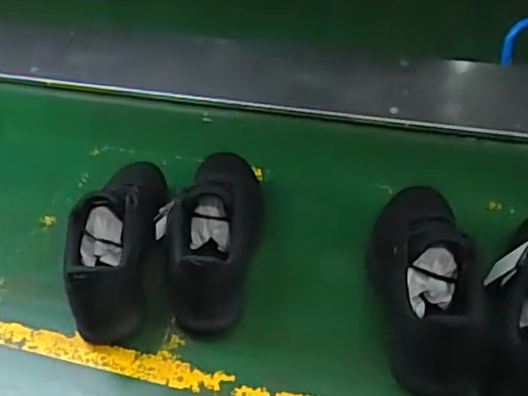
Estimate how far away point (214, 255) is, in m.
0.862
